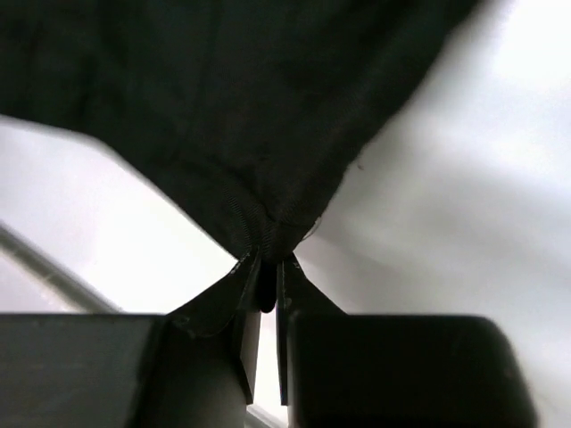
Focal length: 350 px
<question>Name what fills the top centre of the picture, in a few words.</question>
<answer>A piece of dark fabric</answer>
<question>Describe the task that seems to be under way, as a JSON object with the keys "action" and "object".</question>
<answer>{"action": "gripping and moving or folding", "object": "dark cloth"}</answer>
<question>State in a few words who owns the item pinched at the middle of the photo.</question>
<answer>Can't tell from the photo</answer>
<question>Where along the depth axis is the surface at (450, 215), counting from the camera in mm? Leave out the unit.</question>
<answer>178</answer>
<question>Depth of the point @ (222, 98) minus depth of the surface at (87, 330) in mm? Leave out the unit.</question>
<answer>162</answer>
